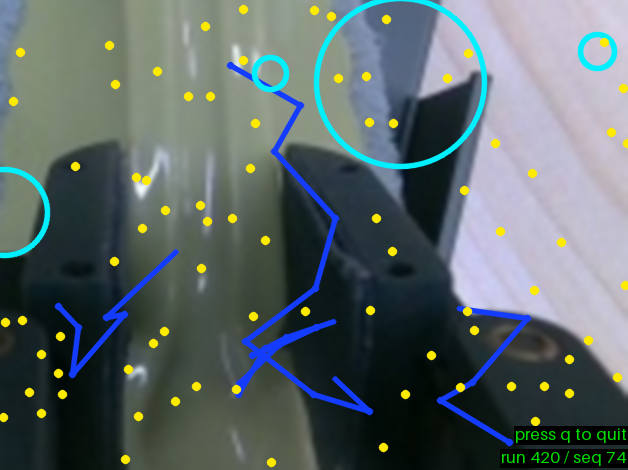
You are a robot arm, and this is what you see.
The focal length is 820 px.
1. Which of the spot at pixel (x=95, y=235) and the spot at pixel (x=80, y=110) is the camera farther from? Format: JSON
{"result": "spot at pixel (x=80, y=110)"}
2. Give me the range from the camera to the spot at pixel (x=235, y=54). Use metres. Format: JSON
{"result_m": 0.102}
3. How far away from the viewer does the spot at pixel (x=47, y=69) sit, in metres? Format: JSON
{"result_m": 0.114}
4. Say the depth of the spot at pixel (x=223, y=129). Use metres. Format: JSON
{"result_m": 0.099}
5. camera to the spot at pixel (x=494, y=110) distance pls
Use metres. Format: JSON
{"result_m": 0.204}
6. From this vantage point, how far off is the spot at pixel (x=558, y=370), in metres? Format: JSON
{"result_m": 0.074}
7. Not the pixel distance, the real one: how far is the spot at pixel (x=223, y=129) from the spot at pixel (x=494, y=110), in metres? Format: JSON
{"result_m": 0.118}
